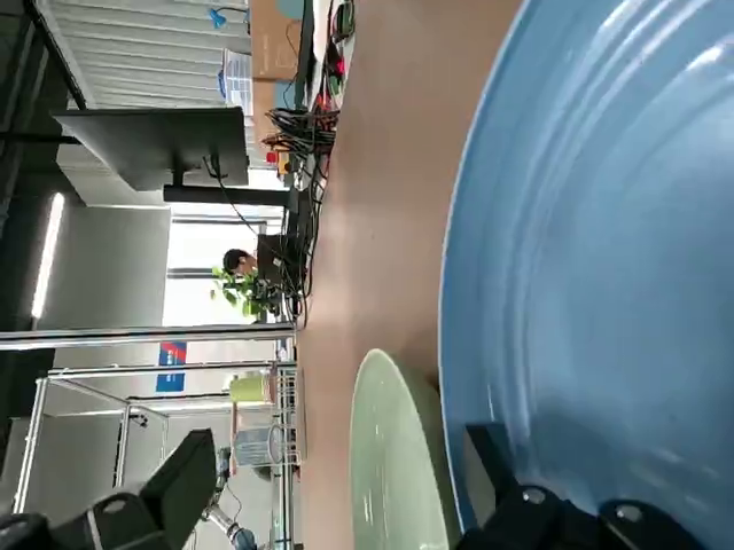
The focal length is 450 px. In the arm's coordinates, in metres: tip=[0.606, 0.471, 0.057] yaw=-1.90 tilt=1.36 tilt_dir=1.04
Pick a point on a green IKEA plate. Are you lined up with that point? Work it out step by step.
Green IKEA plate: at (404, 510)
Where the gripper would land, going straight down: (504, 421)
Offset right in the picture ≈ -0.113 m
Offset up in the picture ≈ -0.081 m
Picture right, in the arm's axes = (cos(yaw), sin(yaw)) = (cos(-1.90), sin(-1.90)) = (-0.323, -0.946)
Picture up, in the arm's axes = (-sin(yaw), cos(yaw)) = (0.946, -0.323)
Move = offset right · picture right + offset up · picture up = -0.113 · (-0.323, -0.946) + (-0.081) · (0.946, -0.323) = (-0.040, 0.133) m
Goal = tip + move = (0.606, 0.471) + (-0.040, 0.133) = (0.566, 0.604) m
Length of the move = √((-0.040)² + 0.133²) = 0.139 m
Lined up (within 0.02 m)? 0.139 ≥ 0.02, so no
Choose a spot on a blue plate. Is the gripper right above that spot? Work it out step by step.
Blue plate: at (587, 287)
Where the gripper would land, going straight down: (504, 421)
Offset right in the picture ≈ 0.050 m
Offset up in the picture ≈ 0.048 m
Picture right, in the arm's axes = (cos(yaw), sin(yaw)) = (cos(-1.90), sin(-1.90)) = (-0.323, -0.946)
Picture up, in the arm's axes = (-sin(yaw), cos(yaw)) = (0.946, -0.323)
Move = offset right · picture right + offset up · picture up = 0.050 · (-0.323, -0.946) + 0.048 · (0.946, -0.323) = (0.029, -0.063) m
Goal = tip + move = (0.606, 0.471) + (0.029, -0.063) = (0.635, 0.408) m
Length of the move = √(0.029² + (-0.063)²) = 0.069 m
Lined up (within 0.02 m)? 0.069 ≥ 0.02, so no
